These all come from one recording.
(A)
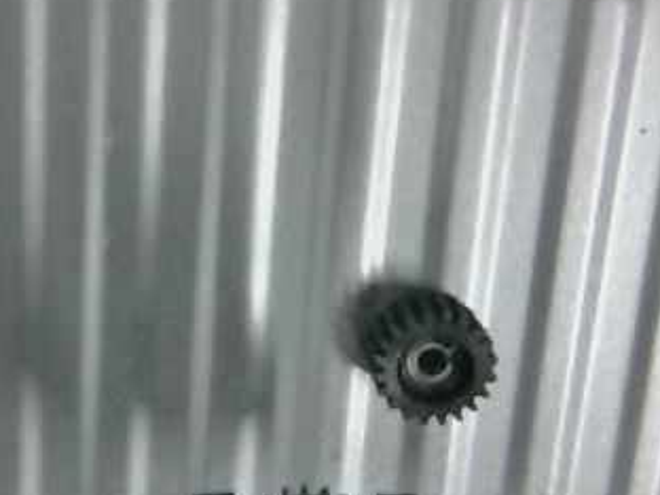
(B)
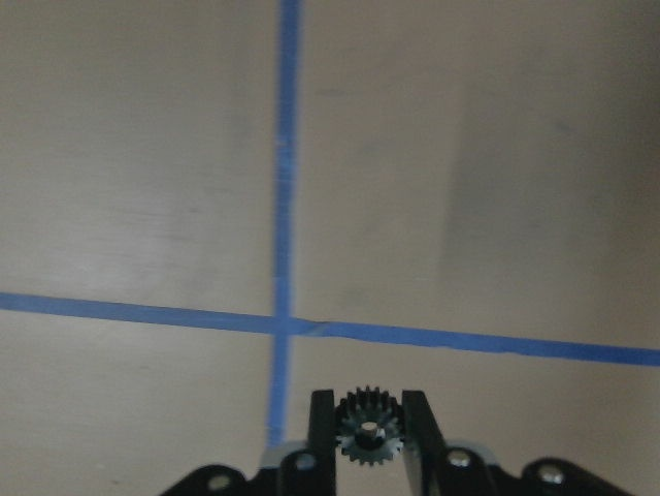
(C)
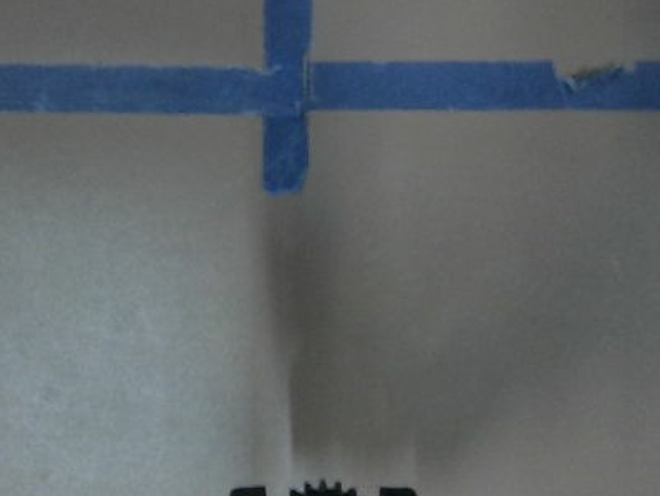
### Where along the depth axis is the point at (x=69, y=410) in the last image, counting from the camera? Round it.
The point at (x=69, y=410) in the last image sits about 0.18 meters away.

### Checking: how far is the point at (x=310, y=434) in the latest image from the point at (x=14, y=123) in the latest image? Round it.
They're about 0.10 meters apart.

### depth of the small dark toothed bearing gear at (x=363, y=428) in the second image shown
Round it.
0.14 meters, roughly.

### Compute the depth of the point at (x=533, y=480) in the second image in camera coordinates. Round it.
0.10 meters from the camera.

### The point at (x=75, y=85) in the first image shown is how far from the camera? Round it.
0.20 meters or so.

